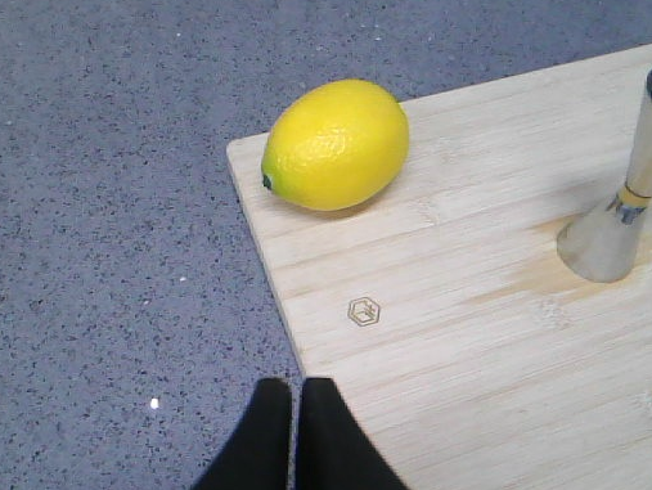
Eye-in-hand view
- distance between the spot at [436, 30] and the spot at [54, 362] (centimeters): 36
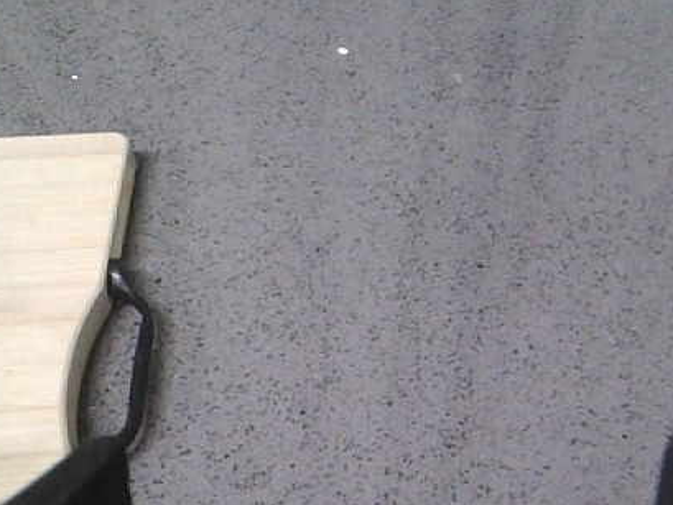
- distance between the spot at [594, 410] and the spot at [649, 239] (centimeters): 10
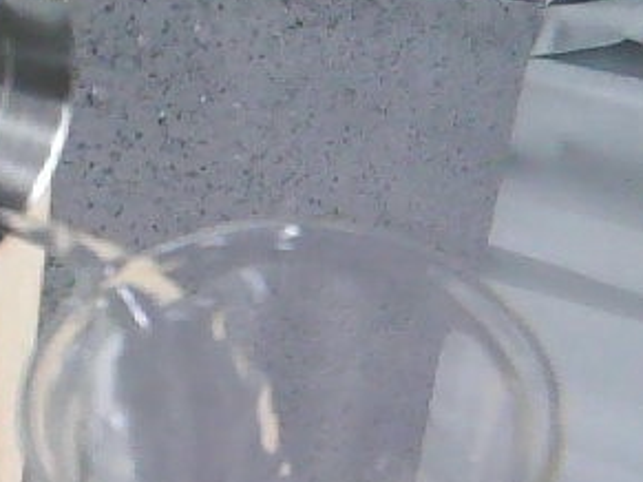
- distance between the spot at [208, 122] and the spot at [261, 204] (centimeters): 5
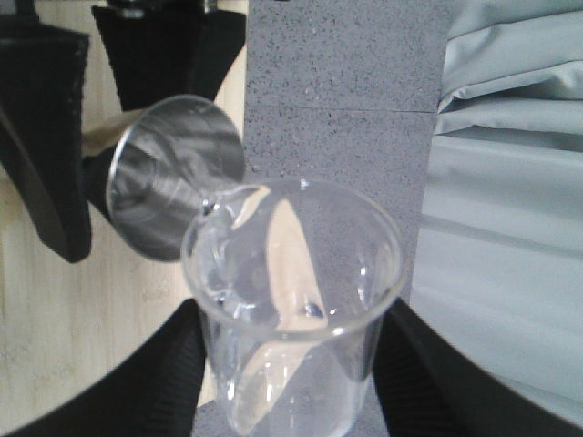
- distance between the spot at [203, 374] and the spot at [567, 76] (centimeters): 47
